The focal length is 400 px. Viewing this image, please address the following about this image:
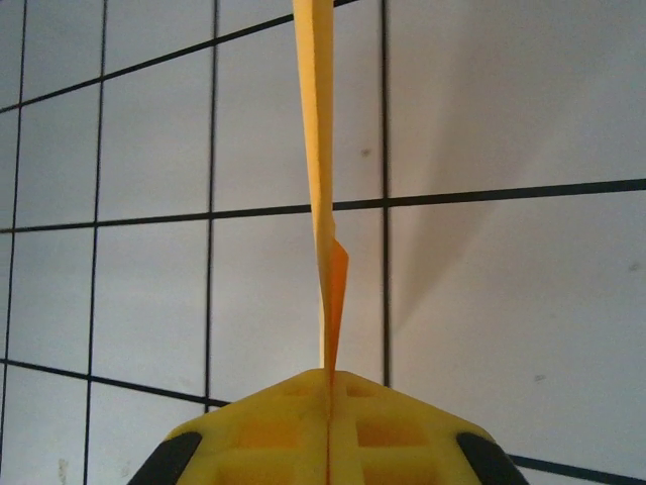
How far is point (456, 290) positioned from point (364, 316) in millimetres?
41

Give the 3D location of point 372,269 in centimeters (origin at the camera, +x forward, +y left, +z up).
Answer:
(17.7, -2.3, -1.1)

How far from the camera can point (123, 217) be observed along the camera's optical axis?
25.3cm

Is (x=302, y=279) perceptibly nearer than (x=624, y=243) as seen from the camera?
No

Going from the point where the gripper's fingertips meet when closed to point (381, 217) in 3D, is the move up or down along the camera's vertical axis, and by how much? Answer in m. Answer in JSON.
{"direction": "up", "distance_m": 0.046}

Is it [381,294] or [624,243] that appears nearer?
[624,243]

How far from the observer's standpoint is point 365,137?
0.182m

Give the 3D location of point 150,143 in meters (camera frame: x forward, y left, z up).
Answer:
(0.246, 0.105, 0.062)

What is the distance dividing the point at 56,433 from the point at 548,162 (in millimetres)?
334

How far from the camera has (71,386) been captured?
26.6cm

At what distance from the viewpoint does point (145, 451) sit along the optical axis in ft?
0.761

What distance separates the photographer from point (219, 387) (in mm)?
211

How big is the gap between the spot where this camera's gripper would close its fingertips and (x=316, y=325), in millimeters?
95

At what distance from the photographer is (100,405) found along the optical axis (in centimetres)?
25.2

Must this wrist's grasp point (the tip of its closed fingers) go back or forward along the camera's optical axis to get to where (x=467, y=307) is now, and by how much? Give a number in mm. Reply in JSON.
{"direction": "forward", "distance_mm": 65}

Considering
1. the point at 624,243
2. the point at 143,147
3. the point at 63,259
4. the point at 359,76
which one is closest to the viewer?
the point at 624,243

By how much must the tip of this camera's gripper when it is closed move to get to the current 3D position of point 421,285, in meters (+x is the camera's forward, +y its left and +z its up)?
(0.074, -0.041, 0.017)

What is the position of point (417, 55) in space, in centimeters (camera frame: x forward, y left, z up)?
(17.4, -4.2, 8.3)

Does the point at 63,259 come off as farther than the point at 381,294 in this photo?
Yes

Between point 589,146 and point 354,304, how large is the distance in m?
0.110

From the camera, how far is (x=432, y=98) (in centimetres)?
17.0

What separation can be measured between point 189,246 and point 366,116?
12.1 cm

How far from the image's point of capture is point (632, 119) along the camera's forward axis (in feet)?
0.454

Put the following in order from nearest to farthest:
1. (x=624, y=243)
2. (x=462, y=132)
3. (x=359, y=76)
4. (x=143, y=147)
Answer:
(x=624, y=243) < (x=462, y=132) < (x=359, y=76) < (x=143, y=147)

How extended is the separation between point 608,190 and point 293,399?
0.441ft

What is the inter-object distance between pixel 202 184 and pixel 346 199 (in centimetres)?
8.9

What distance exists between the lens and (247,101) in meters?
0.214
